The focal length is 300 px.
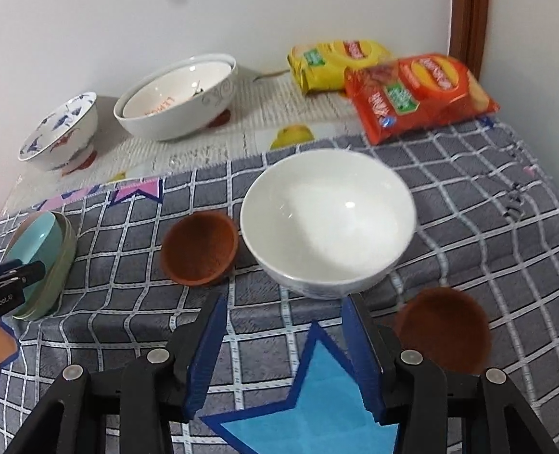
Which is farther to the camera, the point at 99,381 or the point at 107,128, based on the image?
the point at 107,128

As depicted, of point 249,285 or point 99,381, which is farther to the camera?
point 249,285

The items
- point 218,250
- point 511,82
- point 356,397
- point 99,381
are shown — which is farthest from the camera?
point 511,82

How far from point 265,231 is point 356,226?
74 millimetres

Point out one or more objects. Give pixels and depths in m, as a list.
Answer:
- plain white bowl [328, 223]: 0.244 m
- checked cloth [518, 243]: 0.206 m
- brown bowl [198, 255]: 0.259 m

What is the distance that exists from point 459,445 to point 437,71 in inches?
15.36

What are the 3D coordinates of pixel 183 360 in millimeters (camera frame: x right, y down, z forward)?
(-27, 38, 74)

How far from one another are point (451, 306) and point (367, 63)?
0.361m

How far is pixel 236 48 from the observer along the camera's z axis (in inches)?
17.69

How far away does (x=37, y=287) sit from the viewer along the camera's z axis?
0.755 ft

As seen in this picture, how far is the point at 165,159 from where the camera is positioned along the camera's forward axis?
357 millimetres

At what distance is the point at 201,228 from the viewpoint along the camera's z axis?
26.2 cm

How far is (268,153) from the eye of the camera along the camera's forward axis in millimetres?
333

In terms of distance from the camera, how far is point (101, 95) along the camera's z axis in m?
0.462

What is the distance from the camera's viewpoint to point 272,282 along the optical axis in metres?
0.240

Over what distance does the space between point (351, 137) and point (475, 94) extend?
182mm

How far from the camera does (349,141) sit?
32.3 cm

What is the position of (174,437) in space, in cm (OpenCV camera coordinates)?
(-7.9, 15.7, 16.9)
